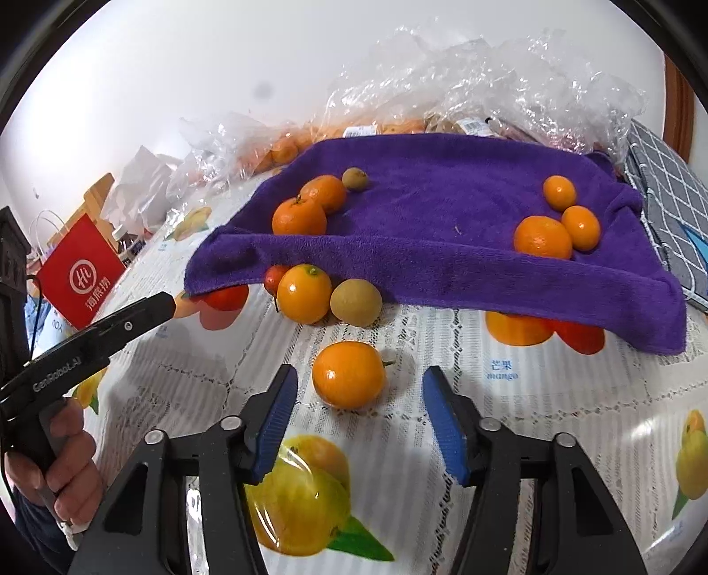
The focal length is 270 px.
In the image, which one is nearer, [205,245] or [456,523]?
[456,523]

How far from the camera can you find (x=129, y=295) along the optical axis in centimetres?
23.9

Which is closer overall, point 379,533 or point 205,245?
point 379,533

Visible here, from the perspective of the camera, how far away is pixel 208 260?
18.9 centimetres

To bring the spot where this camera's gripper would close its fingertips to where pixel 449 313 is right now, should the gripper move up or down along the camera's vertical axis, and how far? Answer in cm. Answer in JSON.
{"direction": "up", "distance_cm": 2.9}

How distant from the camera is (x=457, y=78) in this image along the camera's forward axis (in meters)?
0.269

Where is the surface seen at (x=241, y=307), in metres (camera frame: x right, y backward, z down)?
(-0.085, -0.184, 0.005)

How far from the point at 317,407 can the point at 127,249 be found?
1.544 ft

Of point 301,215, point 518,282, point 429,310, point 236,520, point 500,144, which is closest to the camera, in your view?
point 236,520

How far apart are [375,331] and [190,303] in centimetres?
15.8

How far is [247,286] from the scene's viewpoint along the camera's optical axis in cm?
19.8

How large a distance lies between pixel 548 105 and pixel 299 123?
41.4cm

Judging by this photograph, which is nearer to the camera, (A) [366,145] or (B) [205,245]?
(B) [205,245]

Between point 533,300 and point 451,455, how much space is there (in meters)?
0.099

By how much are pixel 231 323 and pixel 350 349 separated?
10.4cm

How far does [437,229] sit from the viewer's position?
0.192 m

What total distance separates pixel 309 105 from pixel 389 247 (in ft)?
1.373

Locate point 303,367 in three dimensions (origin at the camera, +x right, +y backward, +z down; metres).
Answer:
(-0.030, -0.145, 0.036)

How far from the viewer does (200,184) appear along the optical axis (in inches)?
12.40

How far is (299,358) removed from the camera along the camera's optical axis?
149 millimetres

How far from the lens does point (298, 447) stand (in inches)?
4.50

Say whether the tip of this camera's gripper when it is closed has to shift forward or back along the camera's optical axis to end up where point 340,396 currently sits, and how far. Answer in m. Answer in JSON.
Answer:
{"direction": "back", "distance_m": 0.020}

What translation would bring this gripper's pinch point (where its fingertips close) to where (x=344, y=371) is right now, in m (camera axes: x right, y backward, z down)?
(-0.007, 0.019, -0.007)

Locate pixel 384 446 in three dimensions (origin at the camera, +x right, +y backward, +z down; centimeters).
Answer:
(1.1, -11.0, 6.6)

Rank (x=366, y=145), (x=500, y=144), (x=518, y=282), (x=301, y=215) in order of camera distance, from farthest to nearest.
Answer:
(x=366, y=145)
(x=500, y=144)
(x=301, y=215)
(x=518, y=282)

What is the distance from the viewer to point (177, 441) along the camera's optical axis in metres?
0.065

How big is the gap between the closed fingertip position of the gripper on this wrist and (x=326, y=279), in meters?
0.056
